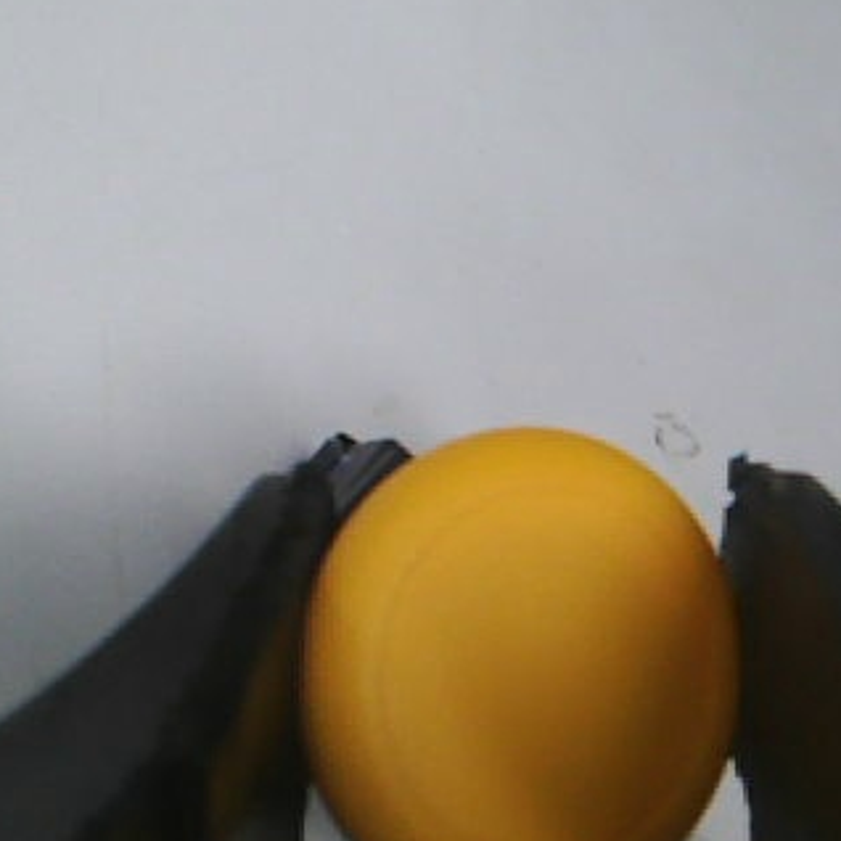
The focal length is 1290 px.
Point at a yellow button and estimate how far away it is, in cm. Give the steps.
Position in the image: (524, 633)
Endpoints: (305, 675), (733, 675)
Apparent size = 733 - 305 = 428 px
True size ≈ 3.6 cm
Distance = focal length × true size / apparent size = 1290 × 3.6 / 428 = 10.9 cm
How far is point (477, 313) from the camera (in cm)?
19.3
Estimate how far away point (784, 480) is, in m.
0.117
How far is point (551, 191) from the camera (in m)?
0.204
